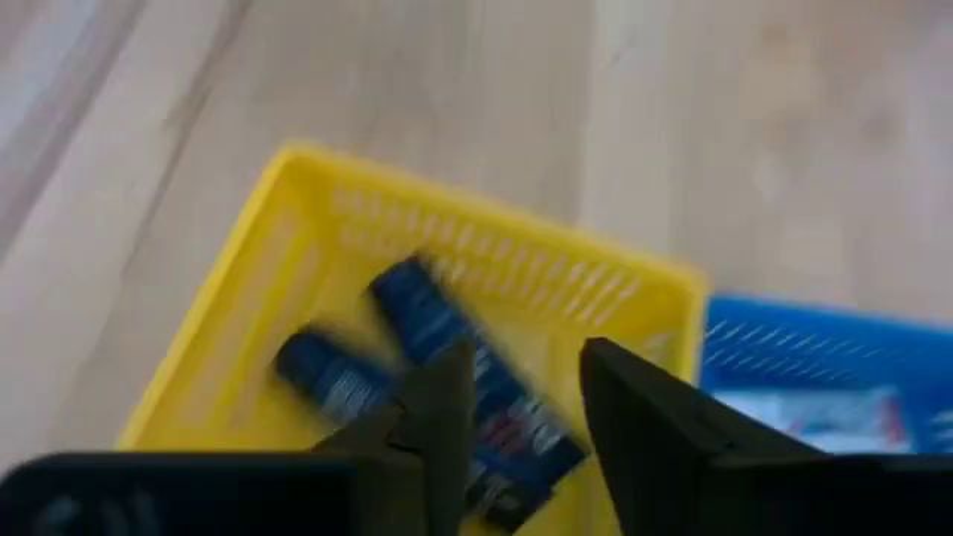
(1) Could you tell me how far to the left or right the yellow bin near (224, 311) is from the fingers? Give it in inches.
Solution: left 3.6 inches
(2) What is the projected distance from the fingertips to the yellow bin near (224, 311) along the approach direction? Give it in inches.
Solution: 1.7 inches
